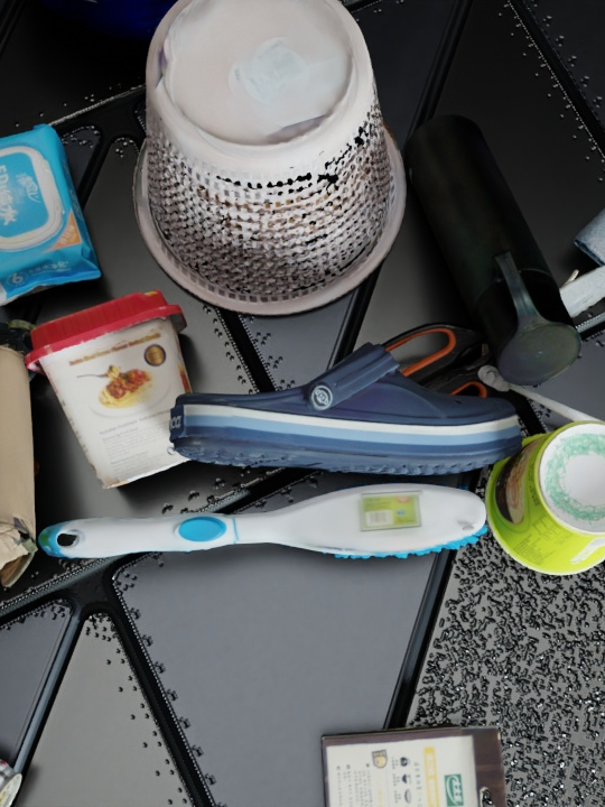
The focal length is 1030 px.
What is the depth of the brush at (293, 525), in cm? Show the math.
Opposite edges: (45, 528), (488, 522)
Real span parallel to the image plane ≈ 31.9 cm
Span in the image = √((488 - 45)² + (528 - 522)²) = 443 px
Depth = focal length · real span / span in the image = 1030 · 31.9 / 443 = 74.2 cm
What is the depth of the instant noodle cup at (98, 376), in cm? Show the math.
Opposite edges: (93, 306), (153, 474)
Real span parallel to the image plane ≈ 13.3 cm
Span in the image = √((153 - 93)² + (474 - 306)²) = 178 px
Depth = focal length · real span / span in the image = 1030 · 13.3 / 178 = 77.0 cm
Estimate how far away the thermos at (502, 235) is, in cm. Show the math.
Opposite edges: (425, 124), (553, 378)
Real span parallel to the image plane ≈ 20.9 cm
Span in the image = √((553 - 425)² + (378 - 124)²) = 284 px
Depth = focal length · real span / span in the image = 1030 · 20.9 / 284 = 75.8 cm
